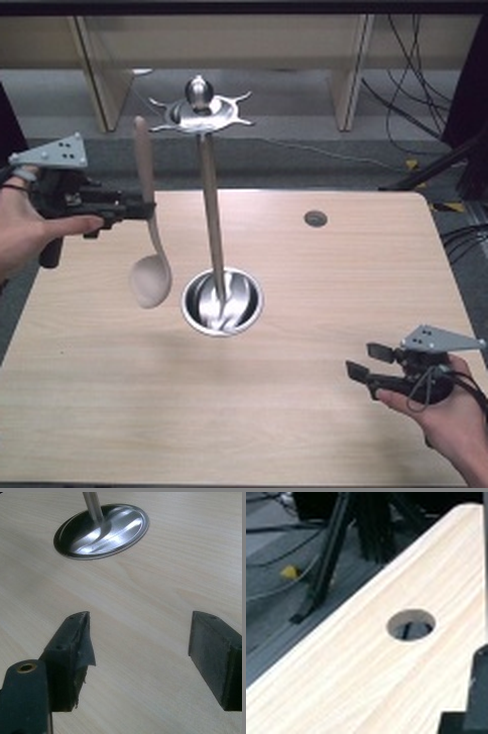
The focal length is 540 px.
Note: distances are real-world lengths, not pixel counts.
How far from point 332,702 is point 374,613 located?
127 mm

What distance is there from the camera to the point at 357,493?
1.606 m

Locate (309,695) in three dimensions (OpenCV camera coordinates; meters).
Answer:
(-0.049, 0.076, 0.523)

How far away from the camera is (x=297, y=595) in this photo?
71.21 inches

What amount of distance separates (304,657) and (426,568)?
18.3 cm

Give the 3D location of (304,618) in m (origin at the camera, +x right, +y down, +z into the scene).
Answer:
(-0.167, 0.016, 1.670)

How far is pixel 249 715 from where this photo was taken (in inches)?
20.36

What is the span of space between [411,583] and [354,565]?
48.58 inches

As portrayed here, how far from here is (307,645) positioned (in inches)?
22.77

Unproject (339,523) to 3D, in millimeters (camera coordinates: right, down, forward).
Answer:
(-66, -251, 1615)

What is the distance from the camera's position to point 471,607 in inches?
22.83

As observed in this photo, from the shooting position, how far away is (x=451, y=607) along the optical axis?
586 millimetres

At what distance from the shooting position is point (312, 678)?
1.771ft

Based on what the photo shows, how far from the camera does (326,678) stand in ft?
1.759

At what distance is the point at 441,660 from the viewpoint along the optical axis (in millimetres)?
525
